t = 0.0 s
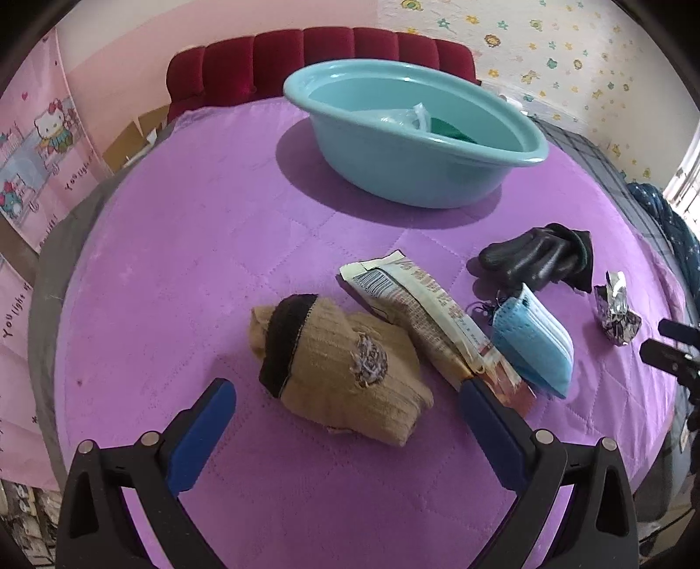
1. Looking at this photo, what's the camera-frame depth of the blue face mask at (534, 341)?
0.139 m.
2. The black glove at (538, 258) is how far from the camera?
0.171 m.
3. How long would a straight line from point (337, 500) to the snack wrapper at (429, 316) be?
0.123 m.
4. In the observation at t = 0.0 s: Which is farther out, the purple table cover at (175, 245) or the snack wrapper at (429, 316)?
The purple table cover.
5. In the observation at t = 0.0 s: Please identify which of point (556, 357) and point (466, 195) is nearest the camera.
Point (556, 357).
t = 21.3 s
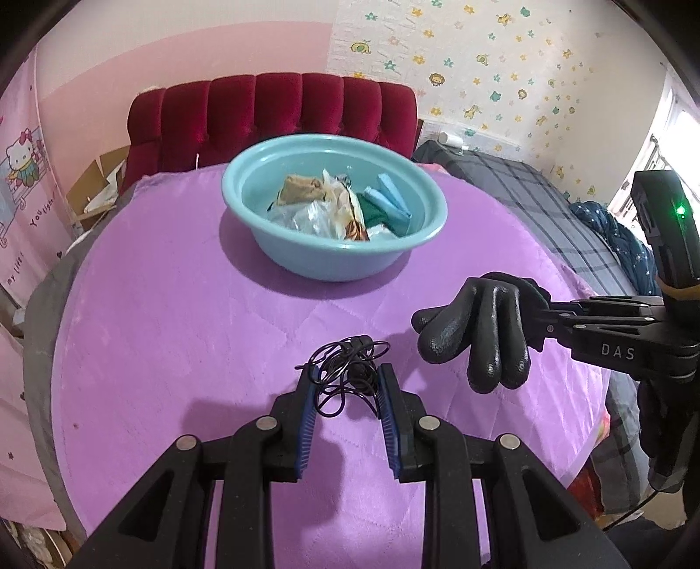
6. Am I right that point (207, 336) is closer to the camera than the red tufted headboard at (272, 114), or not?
Yes.
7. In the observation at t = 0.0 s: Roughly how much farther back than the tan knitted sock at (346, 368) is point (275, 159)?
0.143 m.
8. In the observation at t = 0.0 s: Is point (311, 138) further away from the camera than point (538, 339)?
Yes.
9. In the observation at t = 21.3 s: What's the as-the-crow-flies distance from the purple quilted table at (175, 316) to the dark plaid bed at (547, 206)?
1.785 m.
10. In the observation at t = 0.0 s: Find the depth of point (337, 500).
0.126 m.
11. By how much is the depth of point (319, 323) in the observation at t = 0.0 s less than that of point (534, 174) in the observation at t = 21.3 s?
1.270 m.
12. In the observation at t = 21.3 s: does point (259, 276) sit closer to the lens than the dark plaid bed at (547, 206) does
Yes.
